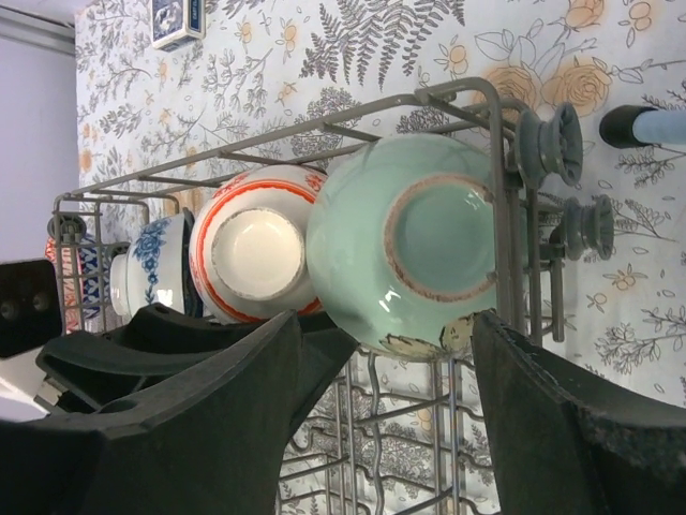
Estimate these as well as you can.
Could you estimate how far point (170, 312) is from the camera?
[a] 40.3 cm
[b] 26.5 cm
b
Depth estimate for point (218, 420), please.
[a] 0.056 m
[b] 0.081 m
b
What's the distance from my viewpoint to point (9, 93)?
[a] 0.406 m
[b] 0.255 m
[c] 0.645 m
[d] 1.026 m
c
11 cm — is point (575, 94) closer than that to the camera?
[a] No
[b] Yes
a
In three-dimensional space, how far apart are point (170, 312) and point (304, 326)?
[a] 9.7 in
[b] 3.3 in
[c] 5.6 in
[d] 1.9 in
b
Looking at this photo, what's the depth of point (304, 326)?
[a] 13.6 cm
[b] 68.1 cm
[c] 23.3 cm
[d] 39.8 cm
c
